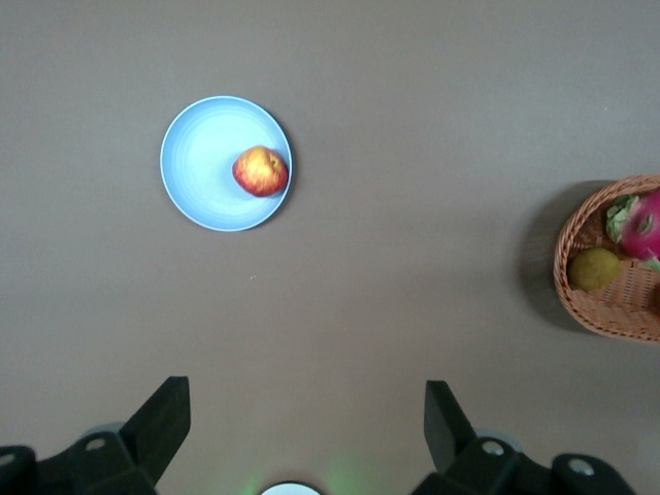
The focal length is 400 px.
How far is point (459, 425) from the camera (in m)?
0.118
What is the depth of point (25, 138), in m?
0.618
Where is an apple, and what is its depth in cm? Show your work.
Location: (260, 170)
Edge pixels: (248, 149), (271, 194)
Size in the image = √((271 - 248)² + (194 - 149)²) = 51 px
Physical size ≈ 6.9 cm
Depth = focal length · physical size / size in the image = 400 · 6.9 / 51 = 54.1 cm
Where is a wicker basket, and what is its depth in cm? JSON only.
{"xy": [624, 311], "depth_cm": 62.5}
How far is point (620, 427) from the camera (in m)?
0.693
